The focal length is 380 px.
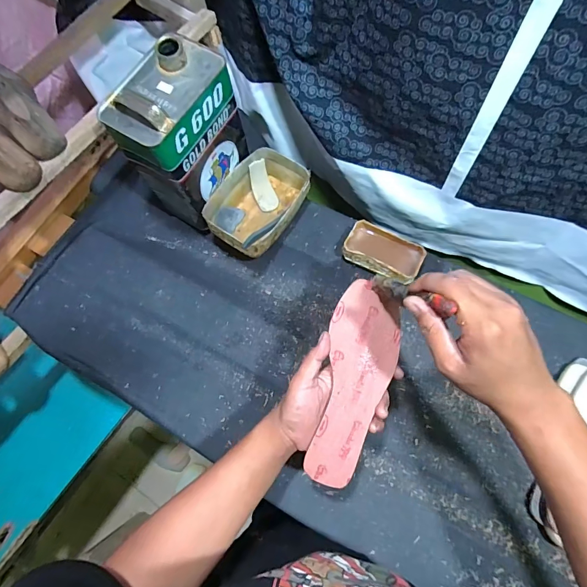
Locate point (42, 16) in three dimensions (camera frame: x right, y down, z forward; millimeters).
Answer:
(-530, -584, 797)

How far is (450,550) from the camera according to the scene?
50.4 centimetres

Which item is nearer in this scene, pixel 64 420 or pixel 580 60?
pixel 580 60

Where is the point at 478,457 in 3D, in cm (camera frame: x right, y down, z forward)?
(26.4, 23.4, 53.9)

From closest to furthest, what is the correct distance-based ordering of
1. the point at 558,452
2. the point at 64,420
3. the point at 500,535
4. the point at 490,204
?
the point at 558,452 < the point at 500,535 < the point at 490,204 < the point at 64,420

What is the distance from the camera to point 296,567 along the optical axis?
35.4cm

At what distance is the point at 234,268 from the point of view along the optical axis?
694 millimetres

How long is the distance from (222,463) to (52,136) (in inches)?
19.14

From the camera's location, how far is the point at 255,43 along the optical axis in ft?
2.290

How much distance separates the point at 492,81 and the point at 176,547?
27.06 inches

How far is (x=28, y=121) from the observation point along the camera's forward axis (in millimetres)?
489

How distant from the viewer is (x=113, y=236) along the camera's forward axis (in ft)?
2.321

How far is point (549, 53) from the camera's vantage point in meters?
0.466

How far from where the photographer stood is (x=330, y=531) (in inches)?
20.27

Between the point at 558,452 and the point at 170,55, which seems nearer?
the point at 558,452

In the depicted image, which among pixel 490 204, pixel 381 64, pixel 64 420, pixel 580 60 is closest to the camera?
pixel 580 60

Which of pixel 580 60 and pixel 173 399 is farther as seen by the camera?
pixel 173 399

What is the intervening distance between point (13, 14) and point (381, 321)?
0.990 metres

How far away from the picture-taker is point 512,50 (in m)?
0.485

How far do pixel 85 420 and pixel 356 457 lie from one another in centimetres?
65.0

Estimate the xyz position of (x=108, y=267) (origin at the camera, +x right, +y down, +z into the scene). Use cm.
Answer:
(-32.9, -4.6, 67.3)

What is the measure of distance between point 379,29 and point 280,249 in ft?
1.181

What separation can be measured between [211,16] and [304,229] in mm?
386
